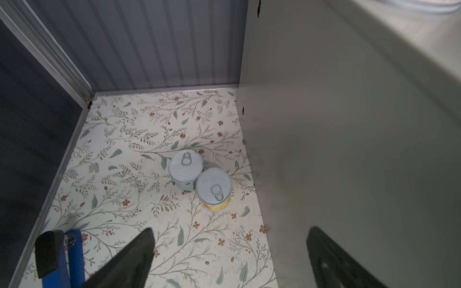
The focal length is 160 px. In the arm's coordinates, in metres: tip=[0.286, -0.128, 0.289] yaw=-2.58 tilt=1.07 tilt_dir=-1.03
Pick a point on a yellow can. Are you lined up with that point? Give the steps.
Yellow can: at (213, 185)
Going straight down, the gripper lands at: (223, 256)
Error right in the picture ≈ -0.022 m
Error up in the picture ≈ 0.113 m
Picture right, in the arm's axes = (cos(yaw), sin(yaw)) = (cos(-2.58), sin(-2.58)) = (-0.846, -0.533)
Picture up, in the arm's axes = (-sin(yaw), cos(yaw)) = (0.533, -0.846)
Move = error right × picture right + error up × picture up = -0.022 × (-0.846, -0.533) + 0.113 × (0.533, -0.846) = (0.079, -0.084) m
Goal = tip + move = (0.286, -0.128) + (0.079, -0.084) = (0.365, -0.212) m
Length of the move = √(0.079² + (-0.084)²) = 0.115 m
Lined up (within 0.02 m)? 0.115 ≥ 0.02, so no
